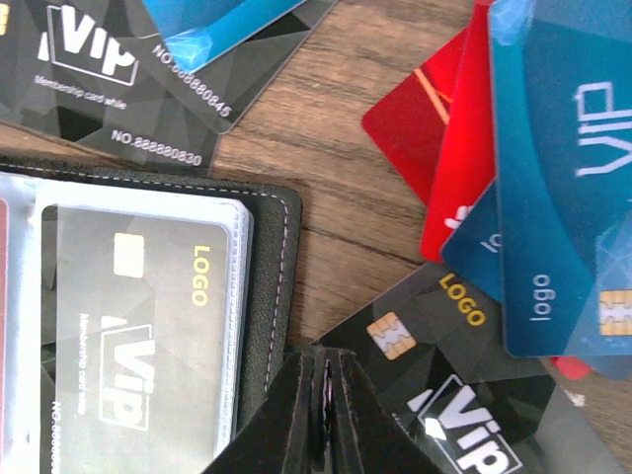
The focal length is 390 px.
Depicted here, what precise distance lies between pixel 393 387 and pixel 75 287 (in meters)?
0.090

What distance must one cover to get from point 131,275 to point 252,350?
0.121ft

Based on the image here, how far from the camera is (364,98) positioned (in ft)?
0.318

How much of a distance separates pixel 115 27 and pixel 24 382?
4.06 inches

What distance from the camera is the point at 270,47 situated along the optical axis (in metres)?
0.098

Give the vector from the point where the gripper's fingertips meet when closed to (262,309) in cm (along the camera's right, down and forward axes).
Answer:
(-1.5, -1.6, 0.4)

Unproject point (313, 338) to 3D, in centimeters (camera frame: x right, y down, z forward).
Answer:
(0.0, 2.8, 10.5)

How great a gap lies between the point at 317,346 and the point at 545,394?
60 millimetres

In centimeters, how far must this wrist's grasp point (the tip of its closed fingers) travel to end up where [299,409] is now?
2.6

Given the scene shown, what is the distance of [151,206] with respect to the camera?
98 millimetres

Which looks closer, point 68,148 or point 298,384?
point 298,384

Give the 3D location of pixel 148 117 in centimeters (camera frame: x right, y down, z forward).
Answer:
(-4.5, -3.3, 10.5)

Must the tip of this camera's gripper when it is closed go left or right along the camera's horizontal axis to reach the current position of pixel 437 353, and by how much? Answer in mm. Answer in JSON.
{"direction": "right", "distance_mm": 31}

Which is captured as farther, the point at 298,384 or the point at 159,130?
the point at 159,130

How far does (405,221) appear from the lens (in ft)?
0.324

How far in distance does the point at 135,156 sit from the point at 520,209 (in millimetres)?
102

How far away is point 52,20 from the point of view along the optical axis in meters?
0.106

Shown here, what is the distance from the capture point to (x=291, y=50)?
3.82 inches

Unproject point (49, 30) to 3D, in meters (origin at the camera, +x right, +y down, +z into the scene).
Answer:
(-0.074, -0.058, 0.107)

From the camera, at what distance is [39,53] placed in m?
0.108

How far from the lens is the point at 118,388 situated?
103 millimetres

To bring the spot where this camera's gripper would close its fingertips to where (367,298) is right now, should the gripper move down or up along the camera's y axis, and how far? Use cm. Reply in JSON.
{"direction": "up", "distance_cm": 1.8}

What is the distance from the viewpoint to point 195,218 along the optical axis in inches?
3.77

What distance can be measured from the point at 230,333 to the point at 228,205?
3.2 cm

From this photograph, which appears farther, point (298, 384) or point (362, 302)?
point (362, 302)
